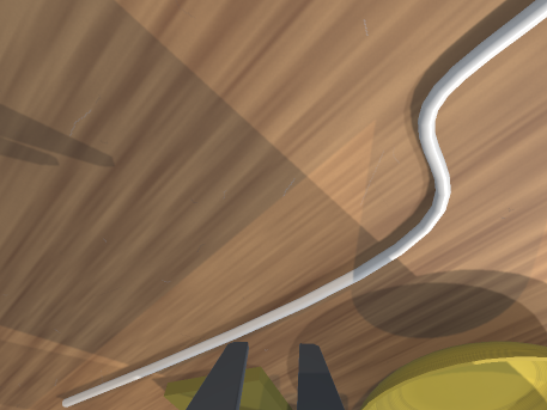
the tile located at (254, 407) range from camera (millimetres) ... 243
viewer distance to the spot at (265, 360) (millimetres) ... 227
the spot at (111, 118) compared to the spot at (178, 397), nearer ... spot at (111, 118)
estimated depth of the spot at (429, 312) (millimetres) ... 190
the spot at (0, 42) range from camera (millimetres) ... 134
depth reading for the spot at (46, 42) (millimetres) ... 132
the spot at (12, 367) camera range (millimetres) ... 251
